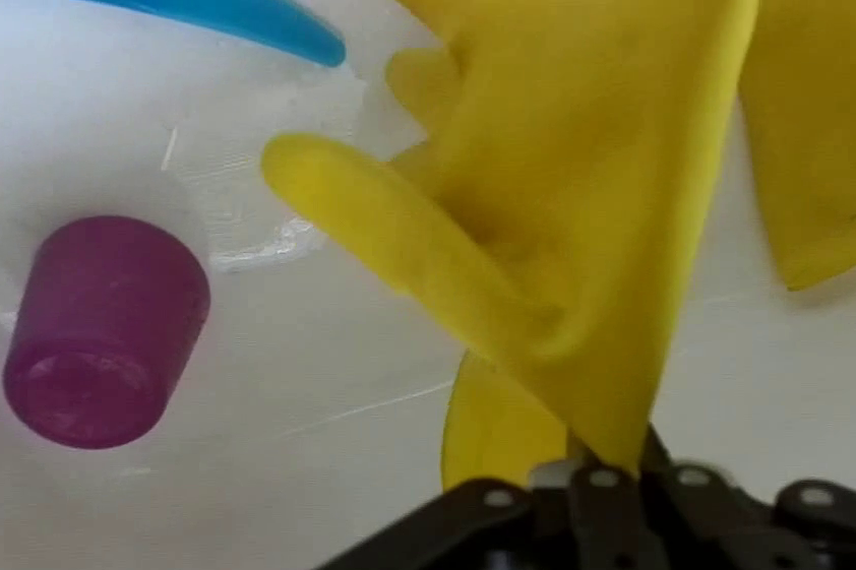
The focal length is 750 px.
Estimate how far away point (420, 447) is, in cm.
42.6
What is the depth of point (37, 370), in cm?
27.0
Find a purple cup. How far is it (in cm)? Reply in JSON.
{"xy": [105, 334], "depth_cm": 27.6}
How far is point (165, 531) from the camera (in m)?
0.42
